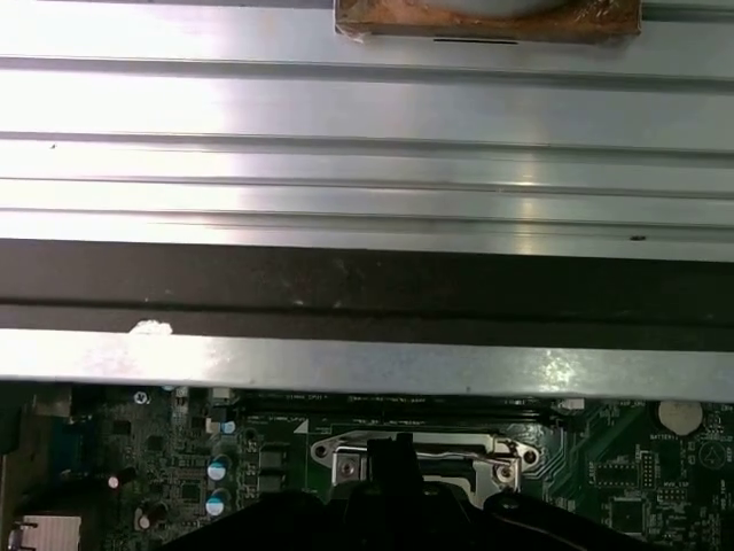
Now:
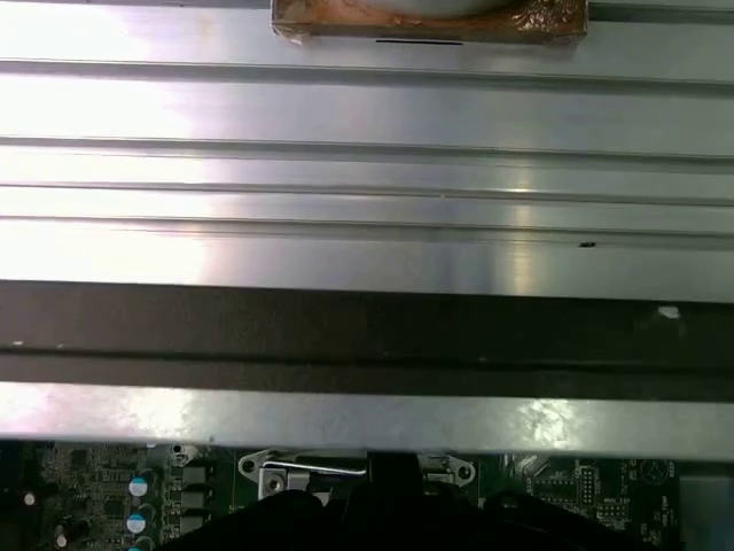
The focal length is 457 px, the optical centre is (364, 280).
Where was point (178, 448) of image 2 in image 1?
[251, 434]
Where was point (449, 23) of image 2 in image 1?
[505, 23]
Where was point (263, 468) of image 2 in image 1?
[336, 453]
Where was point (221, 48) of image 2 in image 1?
[284, 47]
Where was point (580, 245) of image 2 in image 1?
[631, 238]
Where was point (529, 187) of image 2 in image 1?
[580, 182]
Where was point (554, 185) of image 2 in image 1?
[606, 180]
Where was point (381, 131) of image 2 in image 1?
[439, 127]
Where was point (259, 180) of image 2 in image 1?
[320, 175]
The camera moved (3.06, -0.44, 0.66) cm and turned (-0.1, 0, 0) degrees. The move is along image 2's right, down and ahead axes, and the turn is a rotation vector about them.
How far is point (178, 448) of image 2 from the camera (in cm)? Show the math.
Same point in image 1: (251, 434)
Lens distortion: small
With the camera's turn undone = (251, 434) rotated by (0.1, 0, 0) degrees = (251, 433)
Parallax in x = 251 - 178 = 73 px
Pixels from centre = 251 - 364 = -113 px
Depth = (focal length * move right - pixels from centre * move ahead) / parallax = (457 * 3.06 - (-113) * 0.66) / 73 = (1398.42 - (-74.58)) / 73 = 1473 / 73 = 20.2 cm
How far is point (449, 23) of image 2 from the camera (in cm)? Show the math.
Same point in image 1: (505, 23)
Lens distortion: small
With the camera's turn undone = (505, 23) rotated by (0.1, 0, 0) degrees = (505, 22)
Parallax in x = 505 - 449 = 56 px
Pixels from centre = 505 - 364 = 141 px
Depth = (focal length * move right - pixels from centre * move ahead) / parallax = (457 * 3.06 - 141 * 0.66) / 56 = (1398.42 - 93.06) / 56 = 1305.36 / 56 = 23.3 cm
